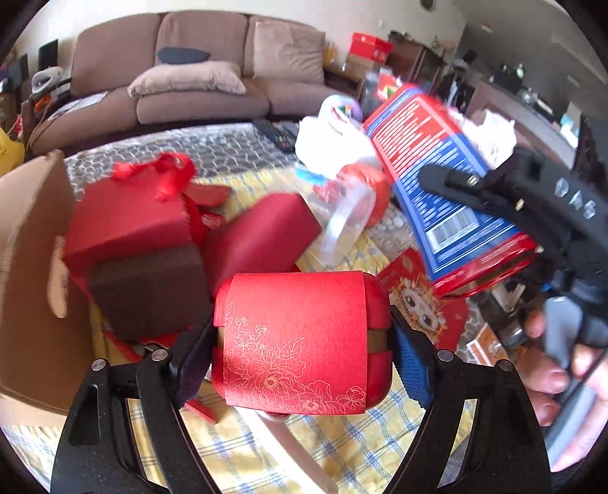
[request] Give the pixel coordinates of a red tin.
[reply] <300, 338>
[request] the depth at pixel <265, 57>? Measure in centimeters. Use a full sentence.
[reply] Pixel <265, 57> has a depth from the camera of 118.0cm.
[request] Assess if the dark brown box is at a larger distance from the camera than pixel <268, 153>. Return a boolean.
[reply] False
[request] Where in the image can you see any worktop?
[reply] <342, 437>
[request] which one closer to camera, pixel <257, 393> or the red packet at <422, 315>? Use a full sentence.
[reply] Out of pixel <257, 393> and the red packet at <422, 315>, closest to the camera is pixel <257, 393>.
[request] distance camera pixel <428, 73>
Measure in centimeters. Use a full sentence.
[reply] The camera depth at pixel <428, 73> is 179.3cm.
